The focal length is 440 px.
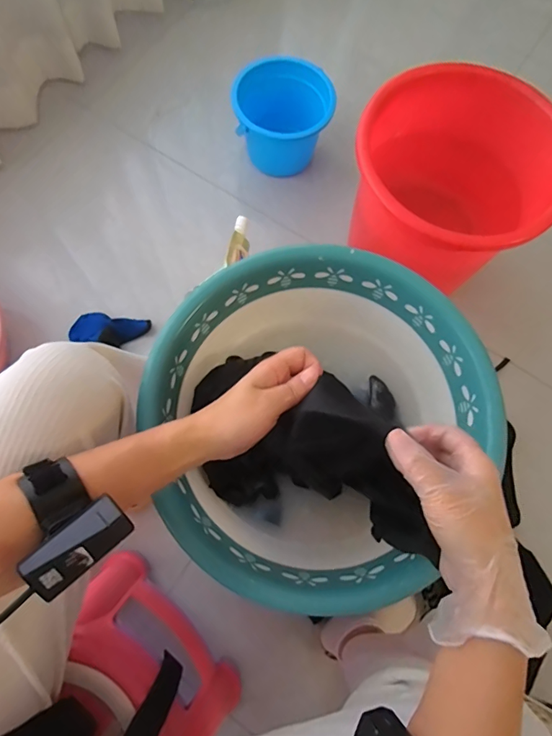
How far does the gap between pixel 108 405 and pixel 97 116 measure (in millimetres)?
894

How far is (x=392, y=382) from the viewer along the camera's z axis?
559mm

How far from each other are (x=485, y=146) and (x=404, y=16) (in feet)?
3.508

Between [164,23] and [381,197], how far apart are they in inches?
36.53

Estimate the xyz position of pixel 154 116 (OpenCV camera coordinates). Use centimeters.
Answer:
(-28.2, -58.2, 101.6)

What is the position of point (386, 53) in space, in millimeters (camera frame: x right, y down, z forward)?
(387, -1098, 1535)

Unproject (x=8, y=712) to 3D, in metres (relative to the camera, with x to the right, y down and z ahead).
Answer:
(-0.222, 0.286, 0.366)

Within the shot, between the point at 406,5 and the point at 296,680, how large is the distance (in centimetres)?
188.7

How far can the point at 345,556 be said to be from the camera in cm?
50.0

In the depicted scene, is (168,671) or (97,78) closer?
(168,671)

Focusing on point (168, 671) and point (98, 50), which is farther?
point (98, 50)

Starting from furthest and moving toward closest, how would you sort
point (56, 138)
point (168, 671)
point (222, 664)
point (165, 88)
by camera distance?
1. point (165, 88)
2. point (56, 138)
3. point (222, 664)
4. point (168, 671)

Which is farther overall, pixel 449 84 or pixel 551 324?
pixel 551 324

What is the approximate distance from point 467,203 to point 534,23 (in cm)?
114.9

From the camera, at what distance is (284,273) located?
51.3 centimetres

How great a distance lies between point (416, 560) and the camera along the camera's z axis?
42.1 cm

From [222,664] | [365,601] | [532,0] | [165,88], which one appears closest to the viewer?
[365,601]

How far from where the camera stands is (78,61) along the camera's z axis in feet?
3.393

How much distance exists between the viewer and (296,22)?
1368 millimetres

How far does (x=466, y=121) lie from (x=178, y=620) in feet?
3.067

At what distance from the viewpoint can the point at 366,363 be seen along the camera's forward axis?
56.8 centimetres

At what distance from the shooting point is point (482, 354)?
46.8cm

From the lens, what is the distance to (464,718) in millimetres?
260
